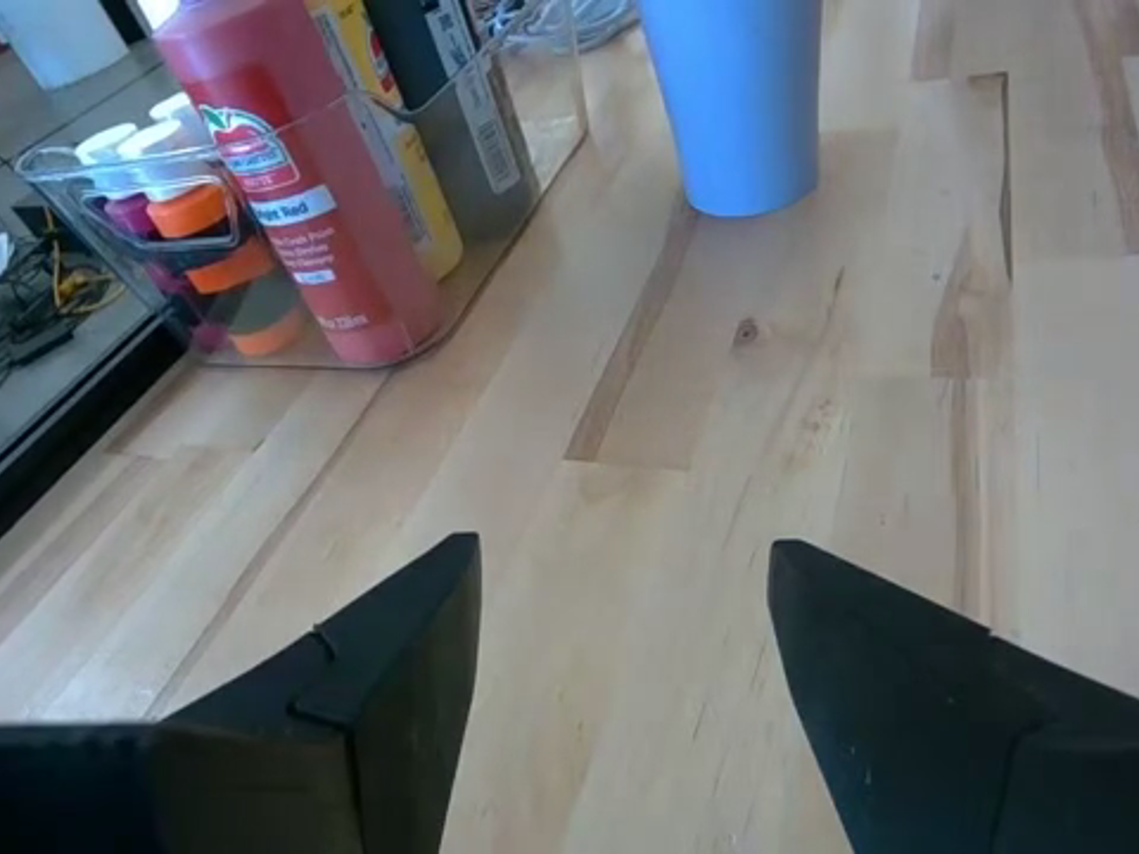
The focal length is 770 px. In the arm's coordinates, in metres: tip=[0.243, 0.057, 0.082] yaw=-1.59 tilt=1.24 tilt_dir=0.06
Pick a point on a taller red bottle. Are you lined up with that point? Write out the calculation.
Taller red bottle: pixel (243, 46)
Where the gripper would land if lowered straight down: (701, 831)
Gap right in the image ≈ -0.095 m
Gap up in the image ≈ 0.181 m
Image right, in the arm's axes = (cos(yaw), sin(yaw)) = (cos(-1.59), sin(-1.59)) = (-0.019, -1.000)
Image up, in the arm's axes = (-sin(yaw), cos(yaw)) = (1.000, -0.019)
Move = gap right × image right + gap up × image up = -0.095 × (-0.019, -1.000) + 0.181 × (1.000, -0.019) = (0.183, 0.092) m
Goal = tip + move = (0.243, 0.057) + (0.183, 0.092) = (0.426, 0.149) m
Length of the move = √(0.183² + 0.092²) = 0.205 m
Lined up (within 0.02 m)? 0.205 ≥ 0.02, so no
